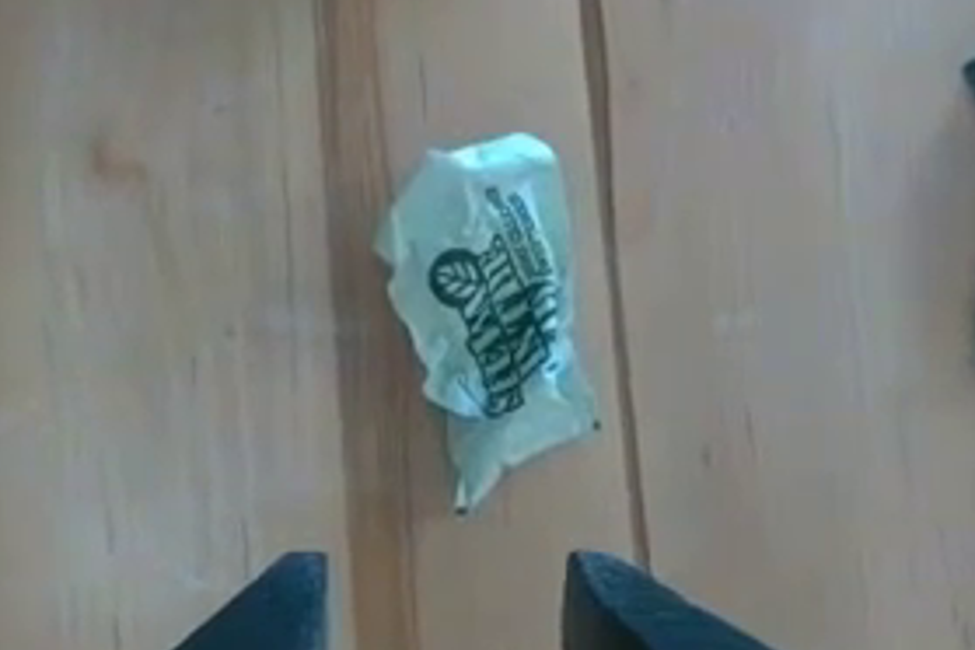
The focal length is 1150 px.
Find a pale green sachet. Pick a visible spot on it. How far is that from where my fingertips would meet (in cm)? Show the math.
Where the fingertips would meet: pixel (473, 616), depth ≈ 10.9 cm
Pale green sachet: pixel (477, 239), depth ≈ 16.7 cm
Ahead = object depth − fingertip depth = 16.7 − 10.9 = 5.8 cm
Right of the fingertips ≈ 0.6 cm
Down from the fingertips ≈ -4.5 cm
Distance = √(ahead² + right² + down²) = √(5.8² + 0.6² + (-4.5)²) = 7.4 cm
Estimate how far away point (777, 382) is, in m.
0.179
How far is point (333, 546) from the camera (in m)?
0.173
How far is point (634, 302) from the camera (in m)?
0.180
